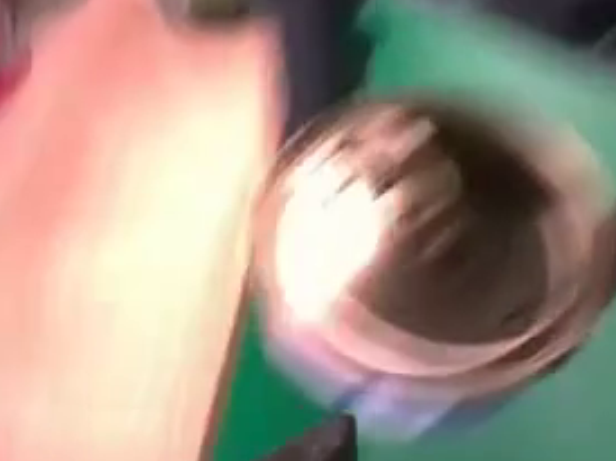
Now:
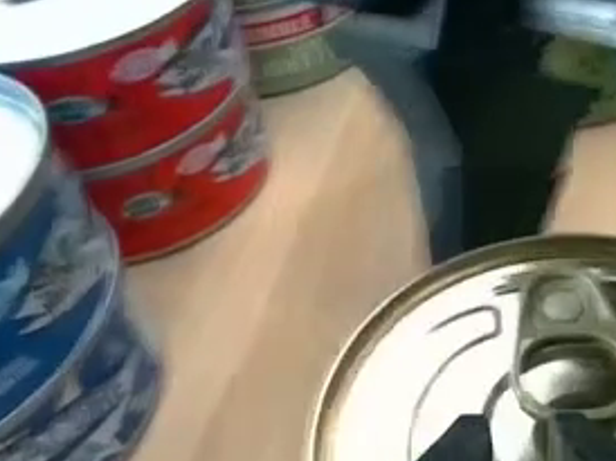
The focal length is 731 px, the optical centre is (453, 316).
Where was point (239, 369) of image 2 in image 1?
[7, 192]
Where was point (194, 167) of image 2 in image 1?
out of view
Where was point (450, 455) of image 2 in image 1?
on the gripper
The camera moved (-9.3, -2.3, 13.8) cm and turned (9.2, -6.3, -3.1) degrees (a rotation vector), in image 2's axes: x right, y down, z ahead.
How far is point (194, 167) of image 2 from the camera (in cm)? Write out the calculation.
In image 1: out of view, so can't triangulate
Estimated depth ≈ 19.2 cm
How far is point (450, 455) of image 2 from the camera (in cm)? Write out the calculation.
In image 1: it moves with the camera, so can't triangulate
Estimated depth ≈ 8.9 cm
